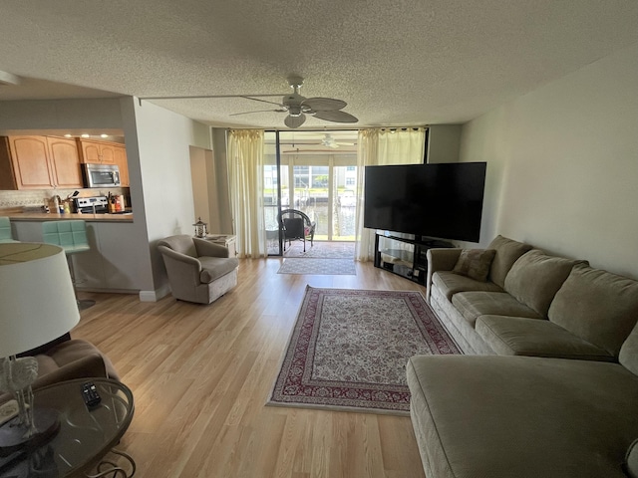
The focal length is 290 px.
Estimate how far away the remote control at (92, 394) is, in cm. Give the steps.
Edges: (85, 383), (96, 408)
True span across the line of sight: about 13.1 cm
Apparent span = sqrt((96 - 85)^2 + (408 - 383)^2) = 27 px
Distance = focal length * true span / apparent span = 290 * 13.1 / 27 = 140.7 cm
